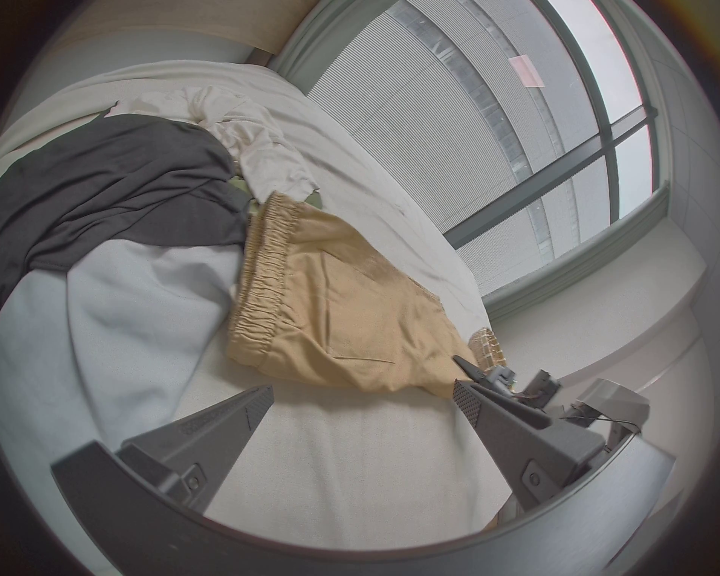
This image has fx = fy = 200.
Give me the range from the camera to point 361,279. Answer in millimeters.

242 millimeters

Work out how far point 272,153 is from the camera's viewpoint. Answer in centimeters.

24.2 centimeters

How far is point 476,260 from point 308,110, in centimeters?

148.4 centimeters

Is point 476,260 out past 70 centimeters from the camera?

yes

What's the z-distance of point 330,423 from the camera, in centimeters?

17.5 centimeters

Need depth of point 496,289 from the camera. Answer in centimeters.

155.9 centimeters

